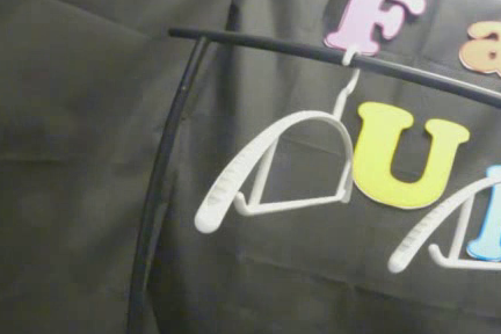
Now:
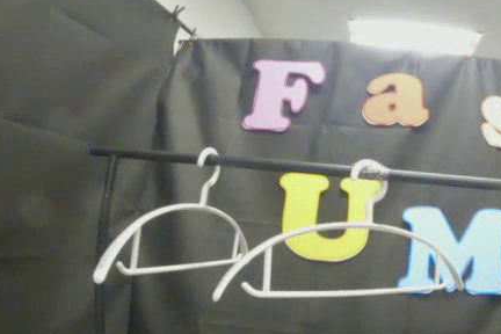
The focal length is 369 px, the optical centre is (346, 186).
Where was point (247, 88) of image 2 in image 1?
[336, 5]
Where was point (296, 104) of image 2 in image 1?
[389, 31]
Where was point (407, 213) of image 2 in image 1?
[490, 171]
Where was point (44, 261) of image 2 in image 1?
[67, 170]
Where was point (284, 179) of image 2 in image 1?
[364, 107]
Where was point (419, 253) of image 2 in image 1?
[495, 217]
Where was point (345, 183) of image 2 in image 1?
[432, 125]
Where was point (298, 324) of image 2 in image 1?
[350, 273]
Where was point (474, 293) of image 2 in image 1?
out of view
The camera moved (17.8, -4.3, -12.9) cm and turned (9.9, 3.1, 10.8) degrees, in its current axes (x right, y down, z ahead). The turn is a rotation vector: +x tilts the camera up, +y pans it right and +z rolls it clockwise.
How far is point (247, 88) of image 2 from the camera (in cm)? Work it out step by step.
In image 1: (336, 5)
Lens distortion: too large to triangulate
Estimated depth ≈ 136.8 cm
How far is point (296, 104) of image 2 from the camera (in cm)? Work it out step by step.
In image 1: (389, 31)
Lens distortion: too large to triangulate
Estimated depth ≈ 133.9 cm
